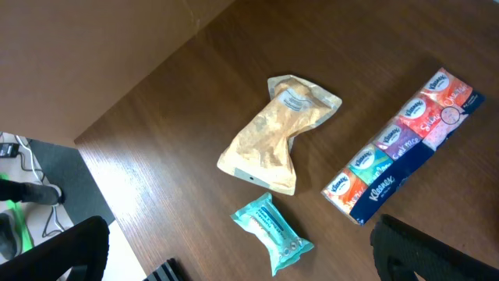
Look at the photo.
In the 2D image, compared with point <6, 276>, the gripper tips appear higher.
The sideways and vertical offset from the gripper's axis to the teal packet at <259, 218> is 1 cm to the right and 22 cm down.
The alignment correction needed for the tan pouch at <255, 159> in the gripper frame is 1 cm to the right and 15 cm down.
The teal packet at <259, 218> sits 33 cm from the gripper's fingertips.
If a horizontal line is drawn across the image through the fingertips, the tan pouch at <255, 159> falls above it.
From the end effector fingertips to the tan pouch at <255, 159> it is 35 cm.
